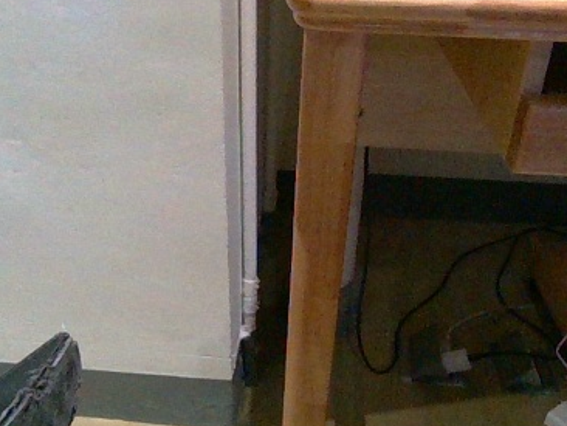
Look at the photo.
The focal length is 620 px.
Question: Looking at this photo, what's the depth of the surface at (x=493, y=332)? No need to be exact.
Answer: approx. 1212 millimetres

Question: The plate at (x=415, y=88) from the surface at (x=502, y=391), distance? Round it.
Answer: not in view

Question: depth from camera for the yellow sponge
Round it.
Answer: no yellow sponge in this image

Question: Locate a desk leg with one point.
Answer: (x=316, y=318)

